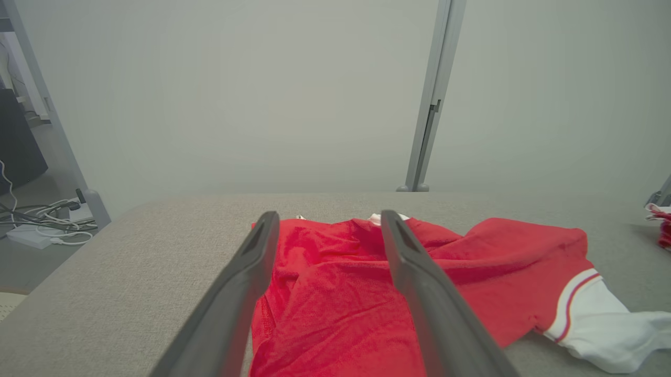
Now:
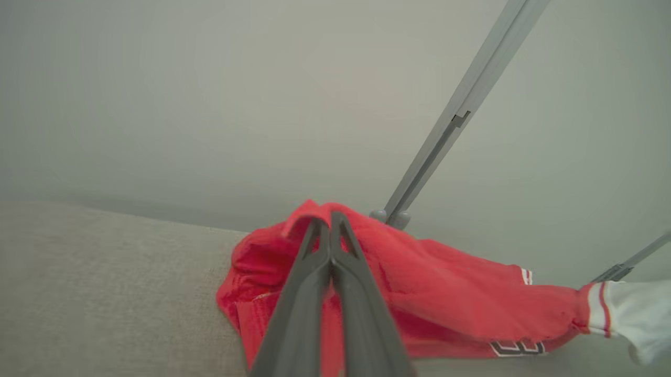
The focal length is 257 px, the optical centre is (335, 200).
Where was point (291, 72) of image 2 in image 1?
[321, 111]
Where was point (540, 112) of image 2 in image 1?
[492, 83]
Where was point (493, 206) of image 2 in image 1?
[493, 161]
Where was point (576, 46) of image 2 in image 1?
[495, 35]
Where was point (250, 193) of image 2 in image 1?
[313, 193]
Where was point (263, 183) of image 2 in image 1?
[320, 184]
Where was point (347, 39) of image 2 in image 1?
[346, 84]
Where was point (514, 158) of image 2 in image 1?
[491, 120]
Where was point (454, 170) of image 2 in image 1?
[448, 142]
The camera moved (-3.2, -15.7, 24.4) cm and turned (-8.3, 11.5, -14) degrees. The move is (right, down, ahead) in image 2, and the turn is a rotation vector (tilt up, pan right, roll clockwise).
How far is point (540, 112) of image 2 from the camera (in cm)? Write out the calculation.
In image 1: (492, 83)
Lens distortion: small
Corrected for the turn = (492, 83) rotated by (8.3, -11.5, 14) degrees = (462, 86)
Shift in x = 462 - 540 = -78 px
Pixels from centre = 462 - 335 = 127 px
Depth = (focal length * move right - pixels from centre * move ahead) / shift = (257 * (-3.2) - 127 * 24.4) / (-78) = (-822.4 - 3098.8) / (-78) = -3921.2 / (-78) = 50.3 cm
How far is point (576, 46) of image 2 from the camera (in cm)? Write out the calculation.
In image 1: (495, 35)
Lens distortion: too large to triangulate
Depth: about 42.2 cm
